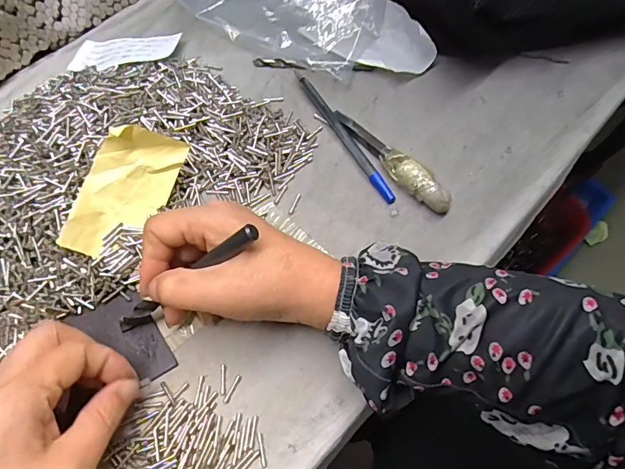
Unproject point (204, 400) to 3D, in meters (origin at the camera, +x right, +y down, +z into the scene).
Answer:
(-0.064, 0.099, 0.253)

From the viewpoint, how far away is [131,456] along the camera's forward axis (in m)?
0.240

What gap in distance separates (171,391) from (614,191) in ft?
3.800

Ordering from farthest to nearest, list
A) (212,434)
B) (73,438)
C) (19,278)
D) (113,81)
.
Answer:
1. (113,81)
2. (19,278)
3. (212,434)
4. (73,438)

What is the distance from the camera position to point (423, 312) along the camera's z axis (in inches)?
8.70

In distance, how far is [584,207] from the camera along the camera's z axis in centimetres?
94.6

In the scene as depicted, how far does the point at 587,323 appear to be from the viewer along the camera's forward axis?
20.9 centimetres

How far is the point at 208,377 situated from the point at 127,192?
13.7cm

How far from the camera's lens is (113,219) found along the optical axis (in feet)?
0.949

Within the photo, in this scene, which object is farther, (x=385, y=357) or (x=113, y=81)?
(x=113, y=81)

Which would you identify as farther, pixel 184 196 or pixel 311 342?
pixel 184 196

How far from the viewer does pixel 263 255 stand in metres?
0.223

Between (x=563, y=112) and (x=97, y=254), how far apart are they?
35.8 cm

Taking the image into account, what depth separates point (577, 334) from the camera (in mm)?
210

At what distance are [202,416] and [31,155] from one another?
218 mm

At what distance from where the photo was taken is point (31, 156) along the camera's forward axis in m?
0.297

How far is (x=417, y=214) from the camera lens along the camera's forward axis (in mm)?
303

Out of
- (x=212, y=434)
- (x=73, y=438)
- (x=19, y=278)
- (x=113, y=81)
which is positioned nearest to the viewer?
(x=73, y=438)

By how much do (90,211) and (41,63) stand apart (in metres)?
0.189

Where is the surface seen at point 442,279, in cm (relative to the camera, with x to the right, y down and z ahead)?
(7.0, 2.4, 23.3)

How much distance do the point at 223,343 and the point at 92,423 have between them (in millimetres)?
83

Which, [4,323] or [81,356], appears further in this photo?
[4,323]

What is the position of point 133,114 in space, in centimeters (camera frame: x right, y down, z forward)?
(-13.4, -8.9, 31.4)
